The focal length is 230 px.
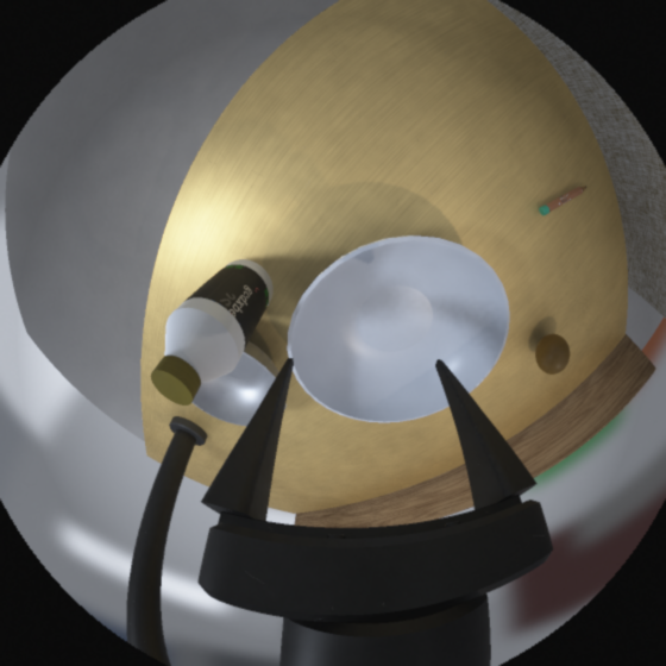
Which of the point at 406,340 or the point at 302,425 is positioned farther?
the point at 302,425

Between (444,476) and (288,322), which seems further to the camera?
(444,476)

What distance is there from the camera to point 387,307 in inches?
8.69

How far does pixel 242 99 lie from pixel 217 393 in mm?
342

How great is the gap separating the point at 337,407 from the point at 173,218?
26.1 cm

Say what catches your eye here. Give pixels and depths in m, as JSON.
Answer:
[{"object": "bowl", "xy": [397, 327], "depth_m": 0.234}, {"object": "pencil", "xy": [557, 201], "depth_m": 0.129}, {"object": "bottle", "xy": [212, 330], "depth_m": 0.126}, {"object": "ball", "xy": [552, 353], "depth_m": 0.201}]

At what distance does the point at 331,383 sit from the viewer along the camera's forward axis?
24.1cm

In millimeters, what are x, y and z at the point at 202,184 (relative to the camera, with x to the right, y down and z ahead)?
(-118, -134, 156)

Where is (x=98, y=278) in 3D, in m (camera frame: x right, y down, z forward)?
(-1.772, -0.408, 1.060)

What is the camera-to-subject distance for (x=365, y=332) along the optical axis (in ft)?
0.784

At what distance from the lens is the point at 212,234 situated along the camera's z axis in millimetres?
185

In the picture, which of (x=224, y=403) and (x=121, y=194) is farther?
(x=121, y=194)

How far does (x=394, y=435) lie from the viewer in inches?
14.56

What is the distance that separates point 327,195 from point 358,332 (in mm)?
137

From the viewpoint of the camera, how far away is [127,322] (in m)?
1.286

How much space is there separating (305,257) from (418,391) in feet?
0.628

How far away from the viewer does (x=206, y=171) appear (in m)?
0.149

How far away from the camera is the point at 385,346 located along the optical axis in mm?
249
